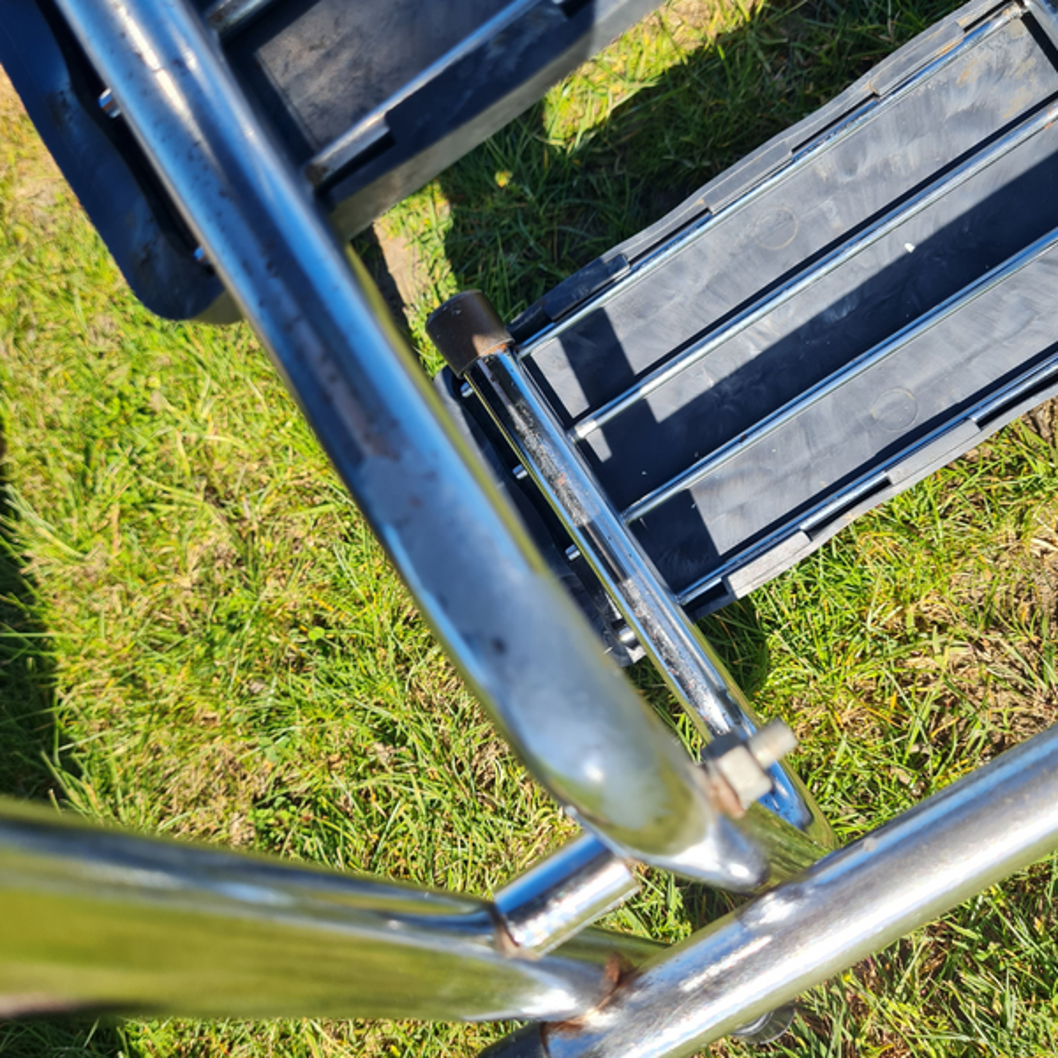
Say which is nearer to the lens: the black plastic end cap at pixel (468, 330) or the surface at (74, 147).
The surface at (74, 147).
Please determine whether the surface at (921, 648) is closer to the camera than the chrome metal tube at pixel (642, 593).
No.
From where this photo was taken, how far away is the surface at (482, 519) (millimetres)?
Approximately 352 millimetres.
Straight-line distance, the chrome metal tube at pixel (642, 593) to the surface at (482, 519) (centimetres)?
Approximately 24.0 centimetres.
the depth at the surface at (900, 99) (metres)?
Approximately 0.652 metres.
